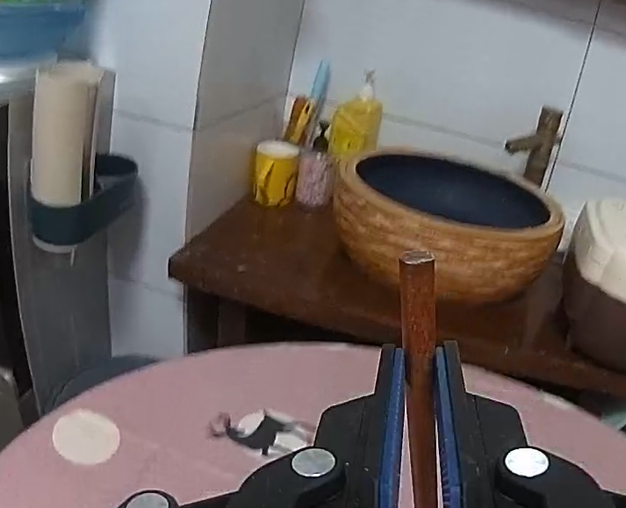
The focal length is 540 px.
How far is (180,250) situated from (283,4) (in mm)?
499

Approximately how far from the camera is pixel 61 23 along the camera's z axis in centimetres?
66.8

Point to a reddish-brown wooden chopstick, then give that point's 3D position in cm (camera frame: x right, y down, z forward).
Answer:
(421, 336), at (2.4, 1.9, 11.9)

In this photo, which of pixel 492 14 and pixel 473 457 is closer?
pixel 473 457

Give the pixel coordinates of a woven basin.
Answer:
(450, 220)

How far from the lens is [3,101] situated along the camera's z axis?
57.6cm

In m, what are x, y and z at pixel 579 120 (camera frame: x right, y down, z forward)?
(0.537, -0.273, 0.976)

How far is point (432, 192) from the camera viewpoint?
997mm

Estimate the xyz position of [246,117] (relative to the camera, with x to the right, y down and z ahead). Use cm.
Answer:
(-12.8, -24.8, 96.5)

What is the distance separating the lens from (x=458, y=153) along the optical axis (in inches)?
42.50

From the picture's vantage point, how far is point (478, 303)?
77.9 centimetres

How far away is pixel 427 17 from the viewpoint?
38.96 inches

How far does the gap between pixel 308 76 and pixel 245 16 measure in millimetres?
304

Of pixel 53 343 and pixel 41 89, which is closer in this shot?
pixel 41 89

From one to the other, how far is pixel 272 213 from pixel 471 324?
1.448ft

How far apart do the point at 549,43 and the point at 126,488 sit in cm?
102.3

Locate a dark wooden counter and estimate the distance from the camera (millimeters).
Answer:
(262, 273), 821 millimeters

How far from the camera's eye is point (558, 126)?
0.920 m

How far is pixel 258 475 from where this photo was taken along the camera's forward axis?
80 millimetres

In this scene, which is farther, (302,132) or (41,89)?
(302,132)
